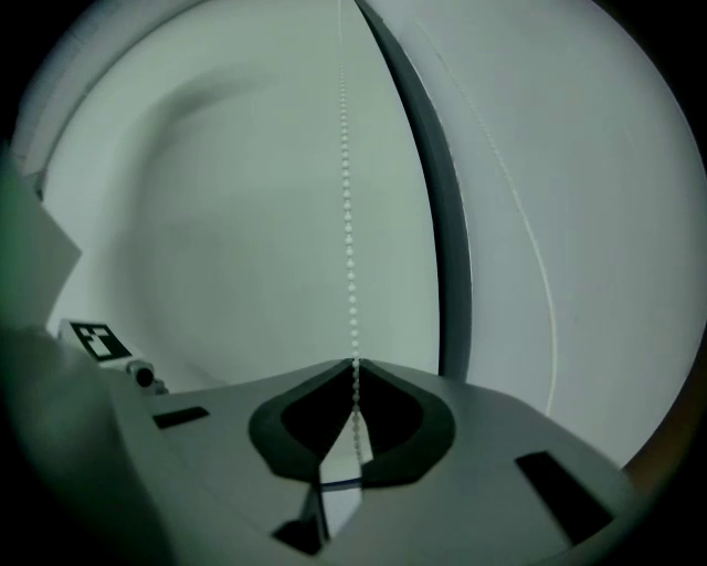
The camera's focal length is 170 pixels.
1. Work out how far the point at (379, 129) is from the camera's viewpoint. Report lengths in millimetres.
192 millimetres.
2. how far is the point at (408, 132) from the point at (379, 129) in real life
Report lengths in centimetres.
4.4 centimetres.
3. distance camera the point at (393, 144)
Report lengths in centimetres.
19.5 centimetres.
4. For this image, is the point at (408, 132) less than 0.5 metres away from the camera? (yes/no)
Yes.
